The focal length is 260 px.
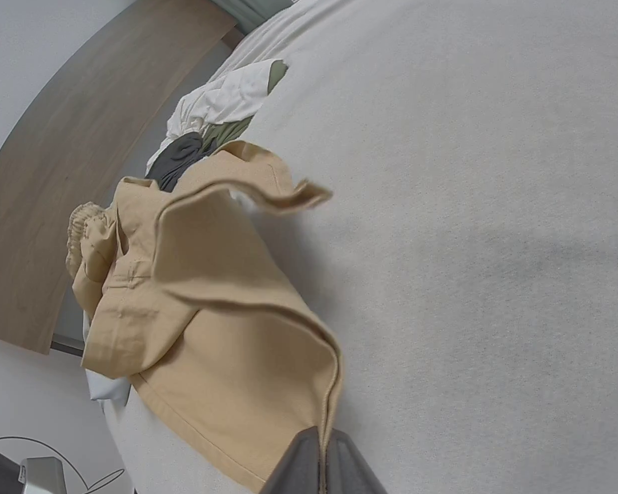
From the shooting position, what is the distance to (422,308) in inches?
4.08

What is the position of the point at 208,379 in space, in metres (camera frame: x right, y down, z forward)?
(-0.068, 0.085, 0.150)

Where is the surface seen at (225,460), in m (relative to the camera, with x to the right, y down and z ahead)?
(-0.051, 0.122, 0.115)

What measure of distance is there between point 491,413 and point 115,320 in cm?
25.2

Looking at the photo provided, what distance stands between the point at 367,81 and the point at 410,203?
153 mm

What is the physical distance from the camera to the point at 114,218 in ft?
0.791

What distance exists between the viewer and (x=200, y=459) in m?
0.139

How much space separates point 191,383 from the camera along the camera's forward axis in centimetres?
15.7

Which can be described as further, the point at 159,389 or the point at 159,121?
the point at 159,121

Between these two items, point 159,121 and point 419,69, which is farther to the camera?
point 159,121

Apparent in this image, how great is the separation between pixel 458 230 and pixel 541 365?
2.63 inches

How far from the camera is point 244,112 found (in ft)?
1.219

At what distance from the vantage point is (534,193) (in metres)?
0.092

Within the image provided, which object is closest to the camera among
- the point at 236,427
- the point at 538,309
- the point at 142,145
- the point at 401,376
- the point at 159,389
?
the point at 538,309

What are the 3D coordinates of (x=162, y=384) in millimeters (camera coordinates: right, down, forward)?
(-118, 103, 169)

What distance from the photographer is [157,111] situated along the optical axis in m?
0.821

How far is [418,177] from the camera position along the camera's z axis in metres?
0.137

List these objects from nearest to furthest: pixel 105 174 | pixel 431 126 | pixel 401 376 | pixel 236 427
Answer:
pixel 401 376, pixel 236 427, pixel 431 126, pixel 105 174

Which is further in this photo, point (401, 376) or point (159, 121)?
point (159, 121)

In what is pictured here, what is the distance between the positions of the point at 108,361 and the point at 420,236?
0.245 metres

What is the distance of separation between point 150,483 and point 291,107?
43.2 cm

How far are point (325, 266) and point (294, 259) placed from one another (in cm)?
2.7

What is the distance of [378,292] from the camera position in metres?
0.121
